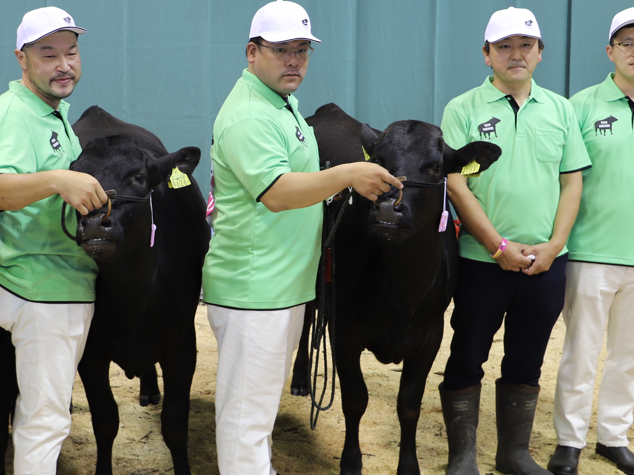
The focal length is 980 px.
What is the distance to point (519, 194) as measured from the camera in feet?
13.0

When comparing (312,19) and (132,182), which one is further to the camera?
(312,19)

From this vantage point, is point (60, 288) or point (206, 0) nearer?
point (60, 288)

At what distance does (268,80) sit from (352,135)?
1.52 meters

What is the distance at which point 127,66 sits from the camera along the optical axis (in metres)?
7.03

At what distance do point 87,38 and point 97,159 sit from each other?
3955 millimetres

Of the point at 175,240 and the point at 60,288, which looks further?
the point at 175,240

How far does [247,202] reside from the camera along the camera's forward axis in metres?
3.38

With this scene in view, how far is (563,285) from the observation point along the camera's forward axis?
4146 millimetres

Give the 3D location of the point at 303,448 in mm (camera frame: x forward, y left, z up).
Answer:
(4601, 68, -978)

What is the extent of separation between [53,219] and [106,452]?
1.13m

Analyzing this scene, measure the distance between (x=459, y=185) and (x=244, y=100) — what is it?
1061mm

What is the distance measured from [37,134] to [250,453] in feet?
4.40

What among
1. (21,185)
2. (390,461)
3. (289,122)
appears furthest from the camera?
(390,461)

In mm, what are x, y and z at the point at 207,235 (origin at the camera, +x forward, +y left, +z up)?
(4326, 488, 7)

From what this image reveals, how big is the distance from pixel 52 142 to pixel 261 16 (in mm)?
834

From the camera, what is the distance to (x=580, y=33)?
765 centimetres

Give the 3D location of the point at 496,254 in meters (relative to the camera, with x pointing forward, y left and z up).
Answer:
(3.98, -0.70, -0.06)

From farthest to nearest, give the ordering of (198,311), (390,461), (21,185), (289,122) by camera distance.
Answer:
1. (198,311)
2. (390,461)
3. (289,122)
4. (21,185)

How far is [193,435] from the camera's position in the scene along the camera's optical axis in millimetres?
4705

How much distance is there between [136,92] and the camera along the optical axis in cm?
712

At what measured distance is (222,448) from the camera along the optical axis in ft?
11.5

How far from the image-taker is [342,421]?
495 centimetres
